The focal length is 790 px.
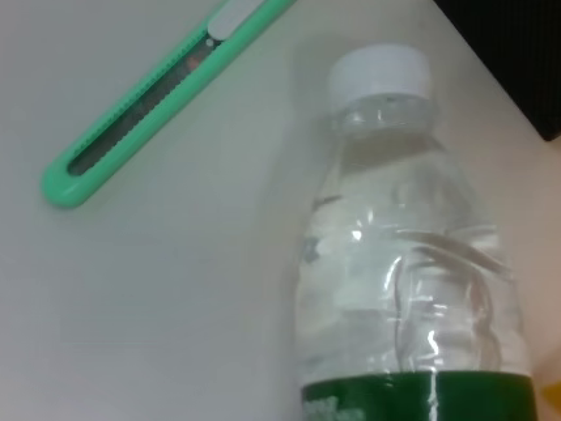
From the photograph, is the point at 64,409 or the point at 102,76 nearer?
the point at 64,409

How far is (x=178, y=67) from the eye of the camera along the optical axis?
259 millimetres

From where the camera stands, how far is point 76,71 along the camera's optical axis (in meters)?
0.265

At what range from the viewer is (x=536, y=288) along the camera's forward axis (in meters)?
0.256

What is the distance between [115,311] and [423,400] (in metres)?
0.103

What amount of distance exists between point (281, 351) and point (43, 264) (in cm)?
7.8

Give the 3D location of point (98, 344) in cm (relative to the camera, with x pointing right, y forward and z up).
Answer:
(-5.4, 23.7, -4.0)

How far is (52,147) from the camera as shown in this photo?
0.255 meters

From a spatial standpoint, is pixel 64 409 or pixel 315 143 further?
pixel 315 143

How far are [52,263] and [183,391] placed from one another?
0.185 ft

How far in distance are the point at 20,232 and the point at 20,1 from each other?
0.275ft

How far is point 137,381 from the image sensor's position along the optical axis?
234 mm

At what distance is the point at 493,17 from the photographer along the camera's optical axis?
0.862ft

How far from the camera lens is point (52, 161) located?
0.253 meters

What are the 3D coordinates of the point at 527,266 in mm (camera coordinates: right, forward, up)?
(79, 258, -18)

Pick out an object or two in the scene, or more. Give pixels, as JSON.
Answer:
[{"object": "bottle", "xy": [411, 327]}]

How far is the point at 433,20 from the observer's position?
28.4 centimetres
